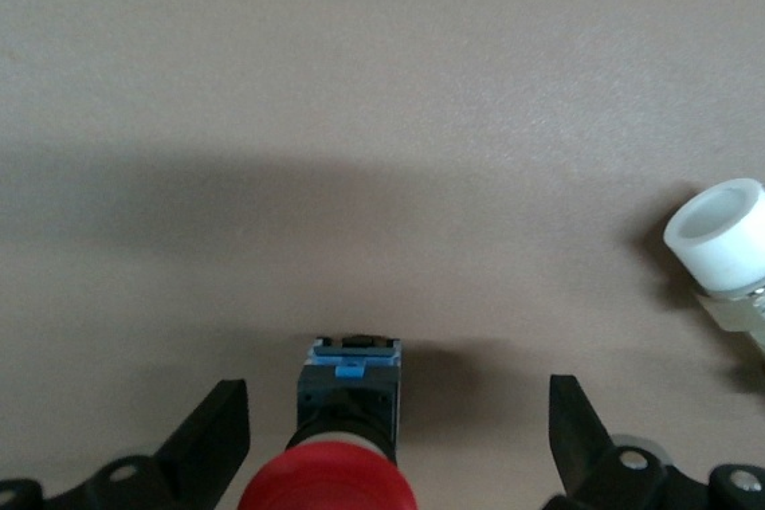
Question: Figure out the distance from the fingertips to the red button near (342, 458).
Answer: 5.4 centimeters

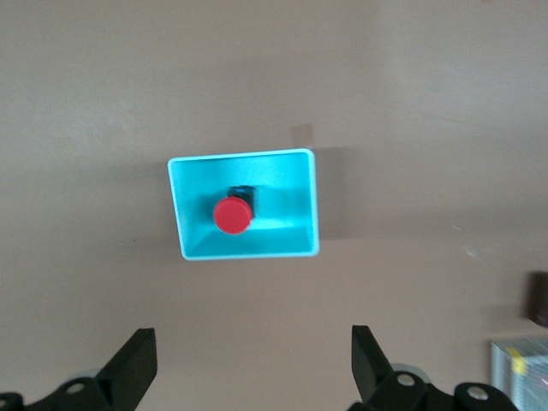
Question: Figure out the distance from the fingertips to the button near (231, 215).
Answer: 17.7 centimeters

